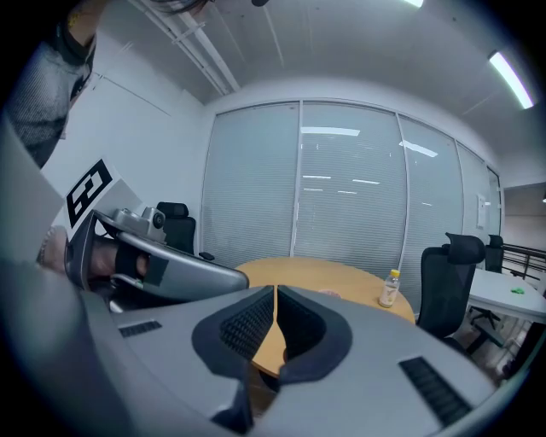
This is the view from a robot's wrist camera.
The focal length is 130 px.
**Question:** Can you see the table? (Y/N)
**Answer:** Y

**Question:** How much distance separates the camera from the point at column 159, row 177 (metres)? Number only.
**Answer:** 1.011

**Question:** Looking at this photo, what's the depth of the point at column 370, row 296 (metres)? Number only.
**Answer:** 0.495

